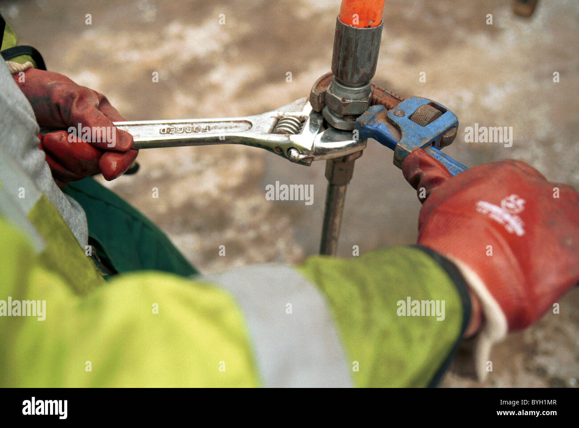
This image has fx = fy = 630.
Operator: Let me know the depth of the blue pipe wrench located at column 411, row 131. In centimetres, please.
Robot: Looks like 57.0 cm.
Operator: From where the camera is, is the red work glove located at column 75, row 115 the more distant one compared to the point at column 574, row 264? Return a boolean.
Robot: True
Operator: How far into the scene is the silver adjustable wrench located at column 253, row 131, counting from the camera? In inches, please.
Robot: I'd say 24.9 in.
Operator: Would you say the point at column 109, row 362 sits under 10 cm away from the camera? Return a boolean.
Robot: False
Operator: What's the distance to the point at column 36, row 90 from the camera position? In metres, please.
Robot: Roughly 0.632 m.
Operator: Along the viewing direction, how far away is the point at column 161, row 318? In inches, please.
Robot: Roughly 14.6 in.
